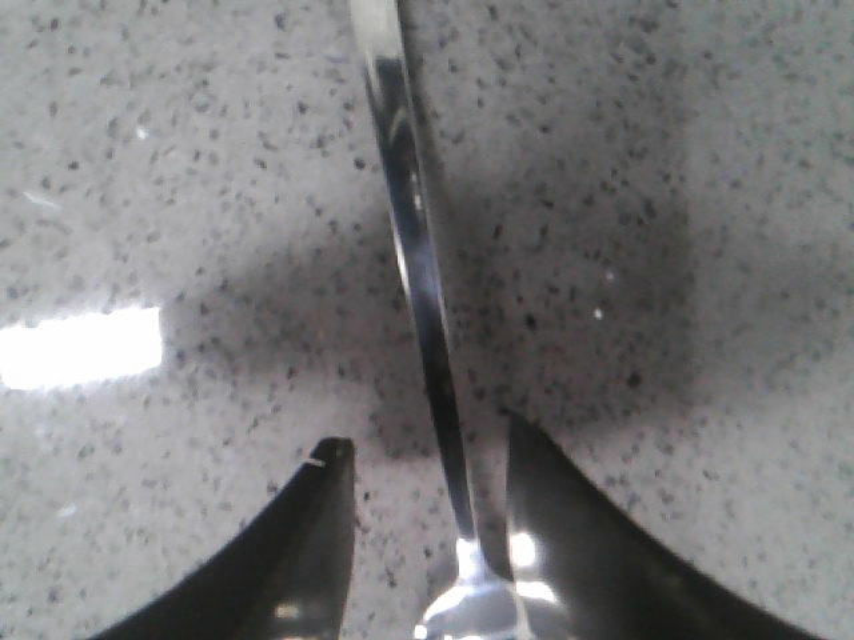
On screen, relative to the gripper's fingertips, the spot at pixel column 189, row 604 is lower.
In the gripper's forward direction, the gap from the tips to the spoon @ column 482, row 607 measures 1 inch.
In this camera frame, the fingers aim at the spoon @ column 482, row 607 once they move down.
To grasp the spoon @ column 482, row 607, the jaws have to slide right.
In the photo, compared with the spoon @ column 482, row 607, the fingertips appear higher.
